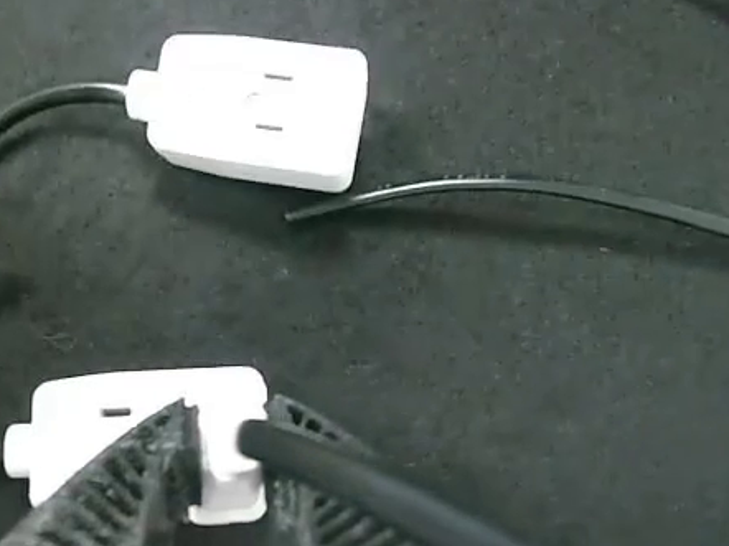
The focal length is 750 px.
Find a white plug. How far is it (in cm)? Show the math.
Position in the image: (264, 111)
Opposite edges: (128, 93), (362, 123)
Span in the image = sqrt((362 - 128)^2 + (123 - 93)^2) = 236 px
Actual span: about 5.6 cm
Distance = focal length * actual span / span in the image = 750 * 5.6 / 236 = 17.8 cm
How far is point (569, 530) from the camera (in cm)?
17.0
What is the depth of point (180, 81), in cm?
17.4
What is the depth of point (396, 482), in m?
0.098
